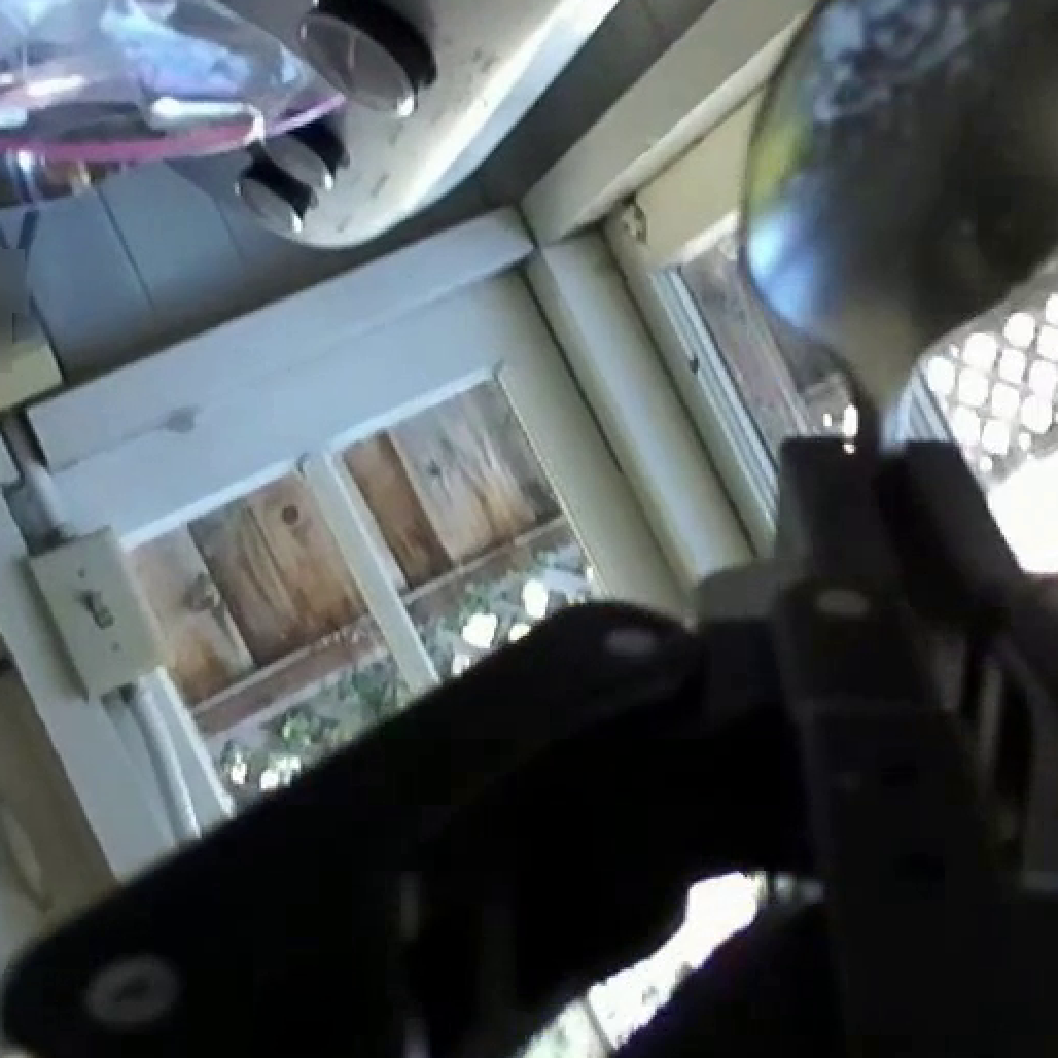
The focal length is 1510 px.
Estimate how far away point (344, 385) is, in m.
1.347
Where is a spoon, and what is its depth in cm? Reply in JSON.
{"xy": [935, 120], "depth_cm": 14.9}
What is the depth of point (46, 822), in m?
1.163
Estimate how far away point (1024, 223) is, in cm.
15.3
